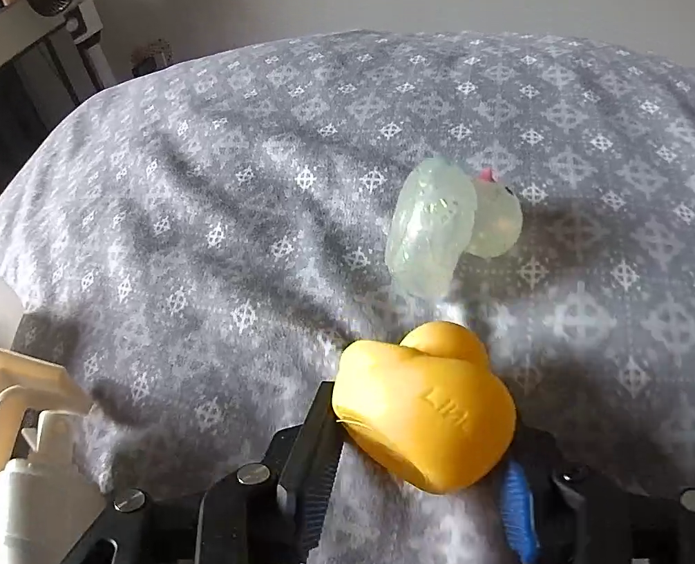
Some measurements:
Input: Is the grey patterned bedcover at <689, 237> less than 0.09 meters away from where the picture was taken?
Output: No.
Input: Is pixel <400, 550> less than 0.05 meters away from where the picture was taken?
Output: No.
Input: Is pixel <389, 192> less than 0.4 meters away from where the picture was taken?
Output: Yes.
Input: Is pixel <410, 259> less than 0.074 meters away from where the picture was taken?
Output: No.
